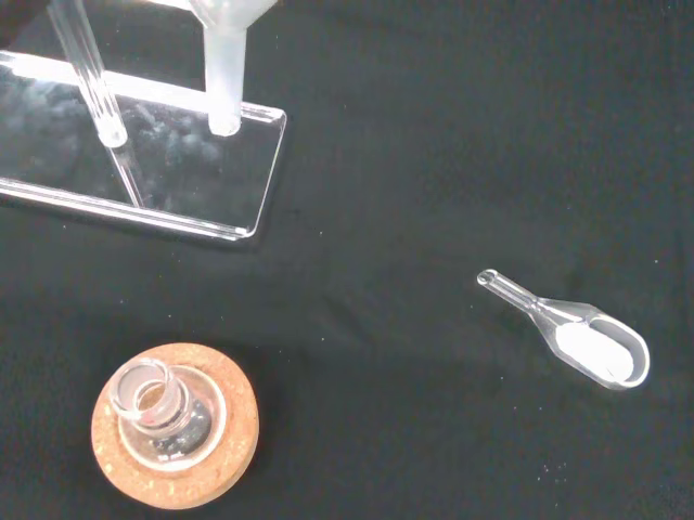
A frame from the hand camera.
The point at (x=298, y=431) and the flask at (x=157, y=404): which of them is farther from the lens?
The point at (x=298, y=431)

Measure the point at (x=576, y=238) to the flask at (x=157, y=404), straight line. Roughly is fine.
28cm

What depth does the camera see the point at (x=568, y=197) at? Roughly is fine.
44cm

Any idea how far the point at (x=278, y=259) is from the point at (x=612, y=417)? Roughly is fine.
21cm

